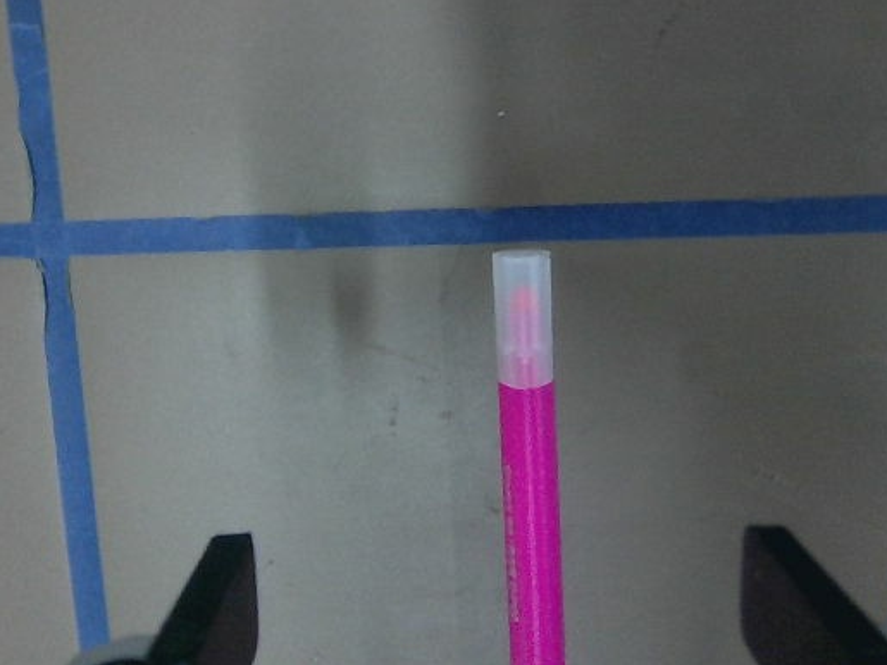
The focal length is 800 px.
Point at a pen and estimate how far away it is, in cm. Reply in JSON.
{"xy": [521, 271], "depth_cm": 20.1}
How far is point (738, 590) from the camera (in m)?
0.220
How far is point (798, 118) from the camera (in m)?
0.199
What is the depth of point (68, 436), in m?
0.227
